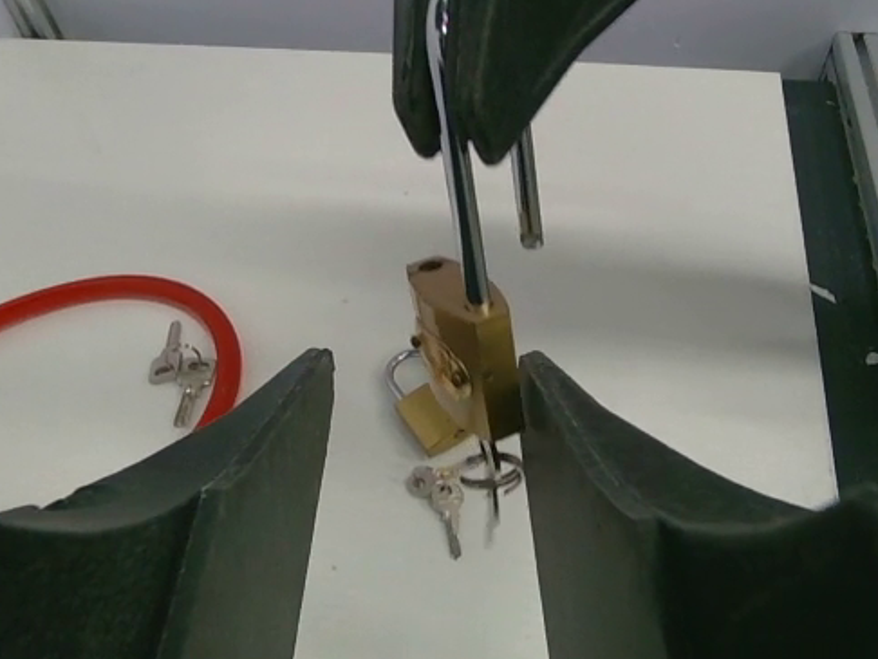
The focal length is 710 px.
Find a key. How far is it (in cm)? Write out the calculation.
Location: (196, 371)
Opposite edges: (176, 412), (203, 357)
Apparent span = √((203 - 176)² + (412 - 357)²) = 61 px
True span ≈ 3.2 cm
Depth = focal length · true span / apparent span = 710 · 3.2 / 61 = 37.2 cm
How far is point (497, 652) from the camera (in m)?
0.267
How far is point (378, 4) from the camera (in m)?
0.609
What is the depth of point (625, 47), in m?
0.584
